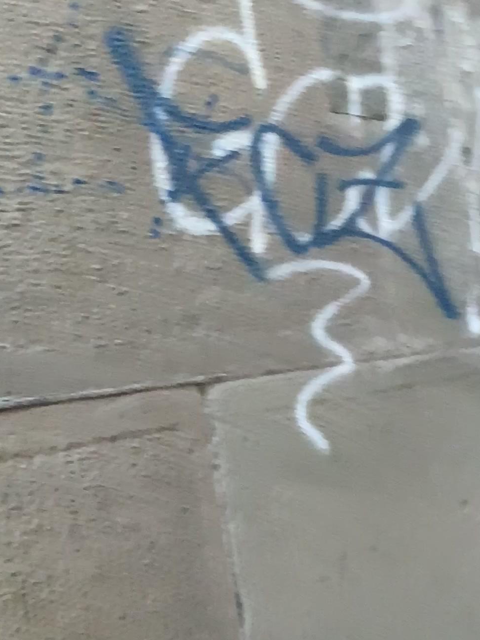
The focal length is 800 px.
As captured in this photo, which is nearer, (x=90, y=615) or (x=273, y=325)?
(x=90, y=615)

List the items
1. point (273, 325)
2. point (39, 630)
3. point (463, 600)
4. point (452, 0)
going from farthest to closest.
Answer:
point (452, 0) → point (463, 600) → point (273, 325) → point (39, 630)

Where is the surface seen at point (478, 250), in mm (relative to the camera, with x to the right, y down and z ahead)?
(569, -165, 1924)

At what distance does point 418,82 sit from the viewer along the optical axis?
1899 mm

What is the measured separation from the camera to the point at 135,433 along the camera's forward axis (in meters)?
1.21

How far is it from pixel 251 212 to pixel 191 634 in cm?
72

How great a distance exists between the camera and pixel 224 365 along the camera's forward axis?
1.36 meters

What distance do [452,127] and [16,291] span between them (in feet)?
3.85

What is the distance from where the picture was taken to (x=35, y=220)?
115 centimetres

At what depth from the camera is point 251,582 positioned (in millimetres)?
1326

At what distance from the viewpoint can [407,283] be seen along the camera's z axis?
67.6 inches

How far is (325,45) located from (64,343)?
882 millimetres

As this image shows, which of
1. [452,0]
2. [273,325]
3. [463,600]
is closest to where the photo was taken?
[273,325]

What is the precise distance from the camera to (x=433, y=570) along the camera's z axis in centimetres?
164

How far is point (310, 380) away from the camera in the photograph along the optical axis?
1474mm

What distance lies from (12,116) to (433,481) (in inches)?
43.1

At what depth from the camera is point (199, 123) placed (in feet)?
4.54

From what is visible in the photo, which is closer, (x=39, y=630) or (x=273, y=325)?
(x=39, y=630)

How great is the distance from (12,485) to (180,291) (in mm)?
419

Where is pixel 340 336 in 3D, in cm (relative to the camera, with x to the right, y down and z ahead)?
(19, 3, 154)

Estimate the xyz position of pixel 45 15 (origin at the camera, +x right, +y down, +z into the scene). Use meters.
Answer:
(-0.29, -0.46, 1.23)

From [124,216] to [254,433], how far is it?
0.43m
